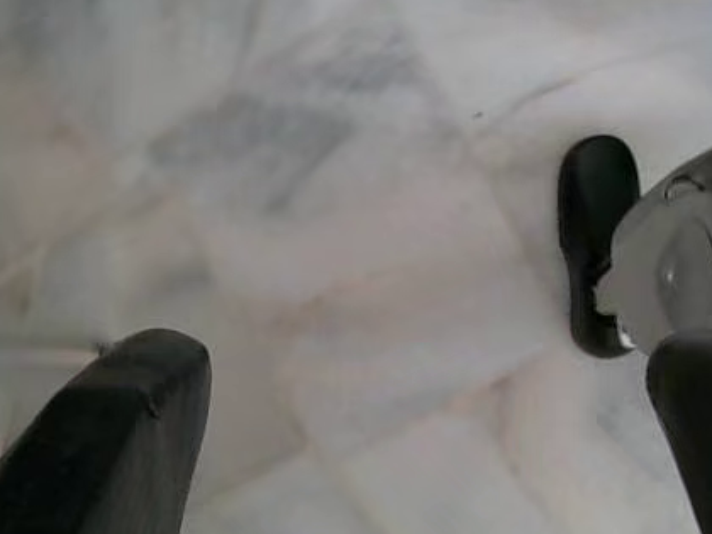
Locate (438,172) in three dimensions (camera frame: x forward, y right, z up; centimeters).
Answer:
(62.6, 7.4, 8.4)

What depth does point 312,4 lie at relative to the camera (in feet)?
2.06

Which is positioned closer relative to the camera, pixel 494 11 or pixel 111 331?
pixel 494 11

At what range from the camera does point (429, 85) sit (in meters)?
0.62

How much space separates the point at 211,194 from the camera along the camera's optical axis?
656 millimetres

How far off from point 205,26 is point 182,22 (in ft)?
0.07

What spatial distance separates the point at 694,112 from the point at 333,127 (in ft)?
1.02

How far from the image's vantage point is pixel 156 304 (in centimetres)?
67.4

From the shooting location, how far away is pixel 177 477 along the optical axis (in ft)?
0.28

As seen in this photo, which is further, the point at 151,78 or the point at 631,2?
the point at 151,78

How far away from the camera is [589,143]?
595 mm

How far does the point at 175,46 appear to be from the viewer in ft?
2.12

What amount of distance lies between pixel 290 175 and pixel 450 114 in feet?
0.50

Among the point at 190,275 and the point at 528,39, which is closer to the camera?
the point at 528,39

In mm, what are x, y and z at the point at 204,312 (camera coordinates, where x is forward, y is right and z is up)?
(668, -143, -44)

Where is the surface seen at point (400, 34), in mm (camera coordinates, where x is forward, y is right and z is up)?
(619, 40, 201)

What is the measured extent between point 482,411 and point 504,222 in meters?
0.18

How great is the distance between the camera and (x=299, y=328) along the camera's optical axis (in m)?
0.66

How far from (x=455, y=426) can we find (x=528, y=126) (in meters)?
0.28

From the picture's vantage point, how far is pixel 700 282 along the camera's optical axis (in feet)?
0.90

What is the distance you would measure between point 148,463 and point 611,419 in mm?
621
